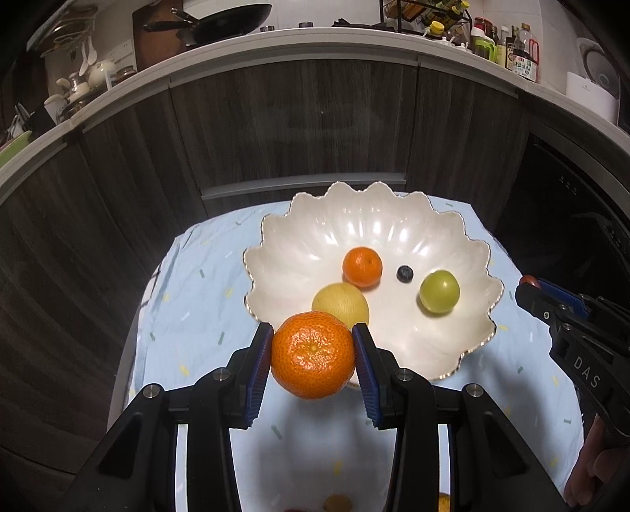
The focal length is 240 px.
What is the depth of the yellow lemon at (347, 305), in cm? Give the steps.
Actual size ≈ 5.3 cm
Edge pixels: (319, 290), (369, 317)
Size in the image = √((369 - 319)² + (317 - 290)²) = 57 px
Distance from the camera = focal length × actual size / size in the image = 240 × 5.3 / 57 = 22.3 cm
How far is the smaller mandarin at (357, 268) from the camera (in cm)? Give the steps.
Actual size ≈ 4.6 cm
Edge pixels: (342, 268), (382, 268)
Size in the image = 382 - 342 = 40 px
Distance from the camera = focal length × actual size / size in the image = 240 × 4.6 / 40 = 27.6 cm
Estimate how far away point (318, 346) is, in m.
0.10
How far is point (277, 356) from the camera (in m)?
0.10
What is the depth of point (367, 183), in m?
0.61
